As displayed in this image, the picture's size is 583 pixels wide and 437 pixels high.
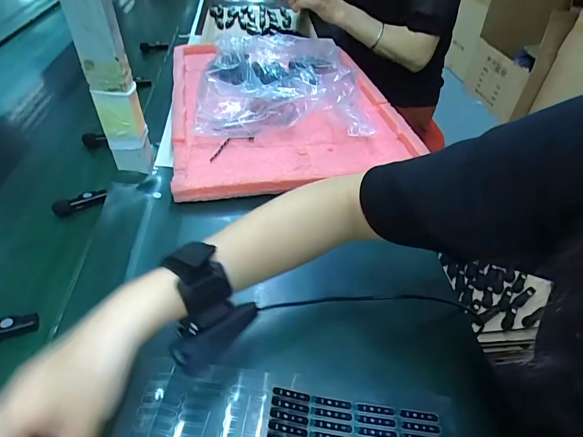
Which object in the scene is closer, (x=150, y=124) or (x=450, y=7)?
(x=150, y=124)

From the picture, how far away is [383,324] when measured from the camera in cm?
37.5

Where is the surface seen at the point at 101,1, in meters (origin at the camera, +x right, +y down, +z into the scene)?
(-0.190, -0.218, 0.369)

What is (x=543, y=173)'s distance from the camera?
0.725 ft

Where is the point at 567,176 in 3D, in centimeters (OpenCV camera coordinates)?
(16.5, -2.5, 21.9)

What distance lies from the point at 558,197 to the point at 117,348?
0.284m

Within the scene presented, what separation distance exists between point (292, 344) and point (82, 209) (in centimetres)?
31.9

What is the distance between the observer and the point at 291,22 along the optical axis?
1.051 meters

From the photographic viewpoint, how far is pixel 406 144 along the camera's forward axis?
58.6 centimetres

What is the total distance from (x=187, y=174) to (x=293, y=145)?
0.575 feet

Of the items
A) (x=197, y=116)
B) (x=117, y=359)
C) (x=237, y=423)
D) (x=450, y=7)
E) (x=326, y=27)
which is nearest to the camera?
(x=117, y=359)

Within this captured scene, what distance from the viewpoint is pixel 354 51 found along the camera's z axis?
0.831 m

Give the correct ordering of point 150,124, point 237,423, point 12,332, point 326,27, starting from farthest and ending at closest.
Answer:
point 326,27 > point 150,124 > point 12,332 > point 237,423

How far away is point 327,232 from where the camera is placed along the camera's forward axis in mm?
313

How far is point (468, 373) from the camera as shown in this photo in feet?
1.103

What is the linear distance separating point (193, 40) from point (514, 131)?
2.947ft

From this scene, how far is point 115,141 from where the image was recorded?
474 millimetres

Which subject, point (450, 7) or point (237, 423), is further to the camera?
point (450, 7)

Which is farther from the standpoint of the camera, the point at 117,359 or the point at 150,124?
the point at 150,124

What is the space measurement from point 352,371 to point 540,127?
247 mm

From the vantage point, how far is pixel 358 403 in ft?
1.035

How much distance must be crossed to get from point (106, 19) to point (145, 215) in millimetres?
224

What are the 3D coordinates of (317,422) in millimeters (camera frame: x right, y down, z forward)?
(22, 167, 301)
